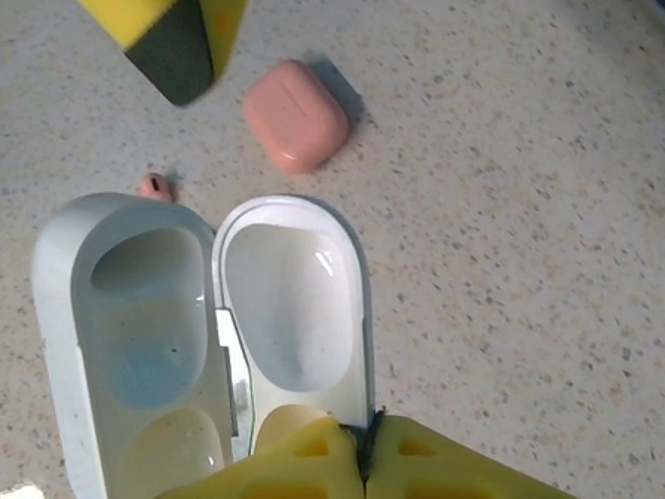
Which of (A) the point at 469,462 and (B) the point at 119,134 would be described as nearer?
(A) the point at 469,462

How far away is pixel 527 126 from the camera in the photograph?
26.3cm

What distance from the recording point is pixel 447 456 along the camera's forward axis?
75 millimetres

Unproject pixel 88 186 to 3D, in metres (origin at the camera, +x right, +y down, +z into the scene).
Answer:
(-0.153, -0.040, 0.369)

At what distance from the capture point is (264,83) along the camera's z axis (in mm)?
304

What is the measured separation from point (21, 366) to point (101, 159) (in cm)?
13.5

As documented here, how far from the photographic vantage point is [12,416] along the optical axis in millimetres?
354

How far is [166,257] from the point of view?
0.10m

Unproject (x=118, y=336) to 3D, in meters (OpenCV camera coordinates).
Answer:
(-0.034, 0.014, 0.095)

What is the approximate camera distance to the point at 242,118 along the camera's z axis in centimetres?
33.1

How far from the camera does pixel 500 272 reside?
255mm

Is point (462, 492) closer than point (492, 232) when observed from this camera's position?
Yes

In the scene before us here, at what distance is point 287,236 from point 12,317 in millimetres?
349

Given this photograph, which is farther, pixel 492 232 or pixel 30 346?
pixel 30 346

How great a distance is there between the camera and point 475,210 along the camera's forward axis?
265 mm

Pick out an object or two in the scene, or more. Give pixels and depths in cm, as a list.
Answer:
- white charging case (135, 348): 9.7 cm

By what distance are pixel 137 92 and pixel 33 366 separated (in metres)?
0.18

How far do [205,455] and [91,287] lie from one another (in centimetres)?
3.6
